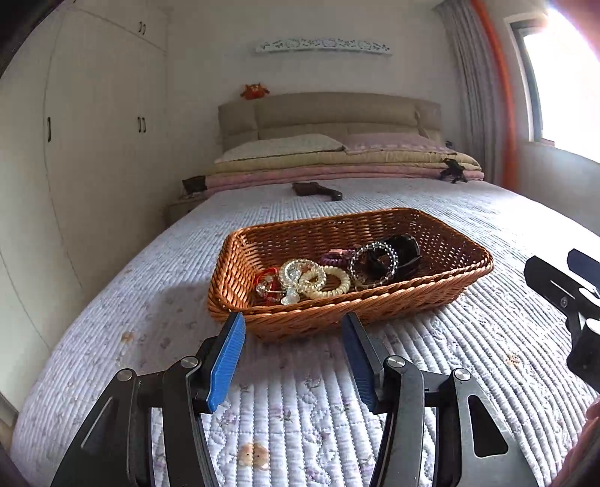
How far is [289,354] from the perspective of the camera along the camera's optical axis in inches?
7.64

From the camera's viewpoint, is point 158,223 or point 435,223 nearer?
point 435,223

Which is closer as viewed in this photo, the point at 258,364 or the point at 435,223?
the point at 258,364

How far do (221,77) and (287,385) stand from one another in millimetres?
2132

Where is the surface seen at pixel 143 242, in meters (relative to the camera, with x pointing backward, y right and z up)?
(-1.291, -1.001, 0.090)

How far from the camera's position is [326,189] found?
773 mm

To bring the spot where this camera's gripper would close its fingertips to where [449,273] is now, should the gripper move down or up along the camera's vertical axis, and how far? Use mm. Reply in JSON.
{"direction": "up", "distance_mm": 20}

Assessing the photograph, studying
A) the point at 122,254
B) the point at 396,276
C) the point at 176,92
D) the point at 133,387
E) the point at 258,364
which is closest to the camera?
the point at 133,387

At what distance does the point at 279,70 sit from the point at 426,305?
201.3 centimetres

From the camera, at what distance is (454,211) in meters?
0.520

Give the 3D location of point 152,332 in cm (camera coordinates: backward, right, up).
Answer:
(-22.3, -16.6, -8.9)

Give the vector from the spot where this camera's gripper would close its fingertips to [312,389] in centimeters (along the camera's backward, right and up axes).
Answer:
(-2.8, 1.4, -6.8)

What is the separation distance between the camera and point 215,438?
12.0 centimetres

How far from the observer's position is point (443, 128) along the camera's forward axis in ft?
5.332

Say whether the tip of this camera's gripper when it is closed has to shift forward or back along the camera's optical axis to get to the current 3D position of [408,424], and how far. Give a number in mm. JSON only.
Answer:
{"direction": "back", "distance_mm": 86}

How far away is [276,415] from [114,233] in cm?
136.4

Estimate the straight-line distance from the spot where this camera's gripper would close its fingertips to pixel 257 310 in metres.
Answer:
0.038

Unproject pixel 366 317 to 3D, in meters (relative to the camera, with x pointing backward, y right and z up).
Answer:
(-0.198, 0.064, -0.055)

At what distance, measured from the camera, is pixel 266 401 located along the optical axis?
0.151 meters

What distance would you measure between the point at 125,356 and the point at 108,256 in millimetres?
1141

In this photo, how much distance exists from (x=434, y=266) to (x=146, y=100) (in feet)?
6.542

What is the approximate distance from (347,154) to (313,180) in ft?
0.801

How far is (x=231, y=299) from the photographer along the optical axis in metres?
0.198

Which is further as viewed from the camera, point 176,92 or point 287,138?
point 176,92

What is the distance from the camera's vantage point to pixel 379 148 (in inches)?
44.03

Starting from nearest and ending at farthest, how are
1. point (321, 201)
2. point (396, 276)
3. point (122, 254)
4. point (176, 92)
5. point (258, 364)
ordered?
1. point (258, 364)
2. point (396, 276)
3. point (321, 201)
4. point (122, 254)
5. point (176, 92)

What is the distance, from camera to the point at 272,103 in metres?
1.464
